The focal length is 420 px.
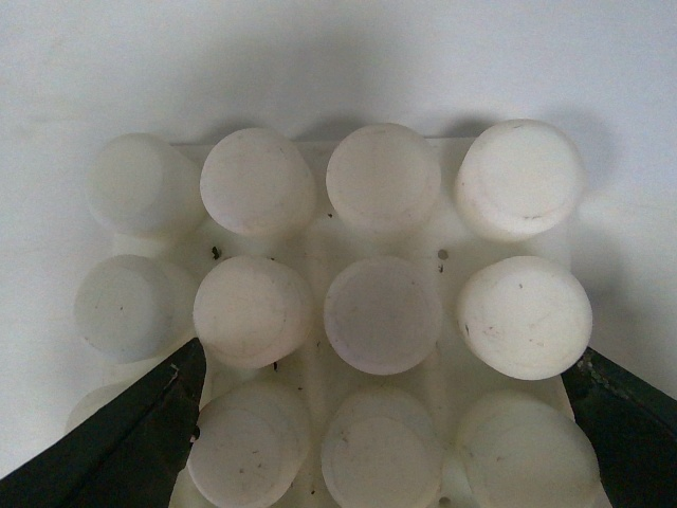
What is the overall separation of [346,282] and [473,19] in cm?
8.9

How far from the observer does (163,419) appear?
0.079 meters

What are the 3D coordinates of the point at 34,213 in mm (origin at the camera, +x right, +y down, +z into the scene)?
(-100, -15, 137)

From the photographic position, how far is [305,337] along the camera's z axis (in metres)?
0.097

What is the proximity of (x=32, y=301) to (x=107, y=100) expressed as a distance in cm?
7.0

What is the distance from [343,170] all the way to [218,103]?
2.46 inches

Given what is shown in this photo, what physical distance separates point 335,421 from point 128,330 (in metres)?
0.050

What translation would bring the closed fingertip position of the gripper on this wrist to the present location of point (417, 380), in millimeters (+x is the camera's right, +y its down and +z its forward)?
(11, 7, 2)

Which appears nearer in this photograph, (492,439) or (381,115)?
(492,439)

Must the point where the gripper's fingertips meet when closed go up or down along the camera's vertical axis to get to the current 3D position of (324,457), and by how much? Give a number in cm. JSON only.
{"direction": "down", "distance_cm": 1.9}

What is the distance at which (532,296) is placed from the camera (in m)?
0.081

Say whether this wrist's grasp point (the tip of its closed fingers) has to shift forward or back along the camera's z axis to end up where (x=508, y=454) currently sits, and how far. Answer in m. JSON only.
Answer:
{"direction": "back", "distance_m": 0.019}

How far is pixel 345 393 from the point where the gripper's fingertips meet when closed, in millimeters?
13

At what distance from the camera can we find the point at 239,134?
0.095 meters

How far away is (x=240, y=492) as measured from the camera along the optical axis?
86mm

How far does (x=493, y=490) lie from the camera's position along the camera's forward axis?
0.081m

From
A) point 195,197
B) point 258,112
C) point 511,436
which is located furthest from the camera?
point 258,112

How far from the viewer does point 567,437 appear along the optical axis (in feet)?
0.268

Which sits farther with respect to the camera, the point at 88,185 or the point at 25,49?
the point at 25,49

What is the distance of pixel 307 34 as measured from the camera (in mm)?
128

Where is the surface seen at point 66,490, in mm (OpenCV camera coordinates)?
(-37, 32, 57)

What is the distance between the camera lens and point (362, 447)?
0.086 metres

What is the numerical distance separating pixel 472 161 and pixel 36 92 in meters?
0.146

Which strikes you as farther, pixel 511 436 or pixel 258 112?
pixel 258 112

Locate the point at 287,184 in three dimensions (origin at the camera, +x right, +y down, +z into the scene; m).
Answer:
(-0.011, -0.016, 0.093)

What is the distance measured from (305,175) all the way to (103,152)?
0.159 feet

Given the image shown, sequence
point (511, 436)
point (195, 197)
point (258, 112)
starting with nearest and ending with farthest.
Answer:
point (511, 436) < point (195, 197) < point (258, 112)
